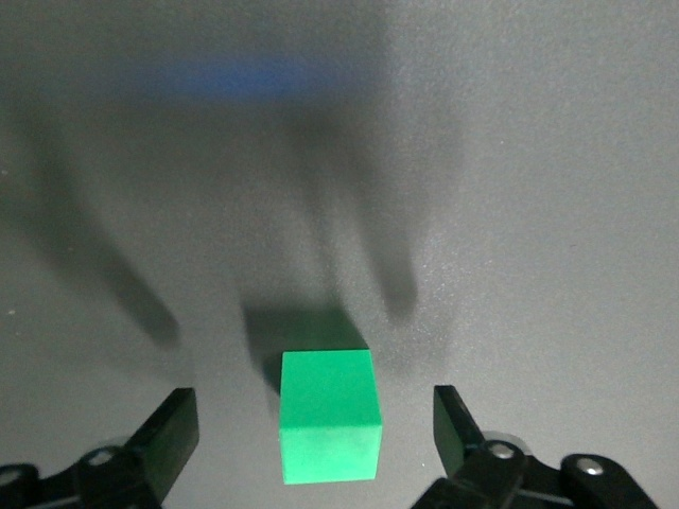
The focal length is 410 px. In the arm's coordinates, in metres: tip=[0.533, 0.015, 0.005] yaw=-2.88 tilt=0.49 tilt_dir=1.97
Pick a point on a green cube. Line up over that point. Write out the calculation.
Green cube: at (329, 416)
Where the gripper would land: (316, 414)
Error right in the image: about 0.005 m
Error up in the image: about 0.022 m
Image right, in the arm's axes = (cos(yaw), sin(yaw)) = (cos(-2.88), sin(-2.88)) = (-0.966, -0.259)
Image up, in the arm's axes = (-sin(yaw), cos(yaw)) = (0.259, -0.966)
Move = error right * image right + error up * image up = 0.005 * (-0.966, -0.259) + 0.022 * (0.259, -0.966) = (0.001, -0.023) m
Target = tip + move = (0.533, 0.015) + (0.001, -0.023) = (0.534, -0.008) m
Length of the move = sqrt(0.001^2 + (-0.023)^2) = 0.023 m
Lined up already (within 0.02 m)? 0.023 >= 0.02, so no
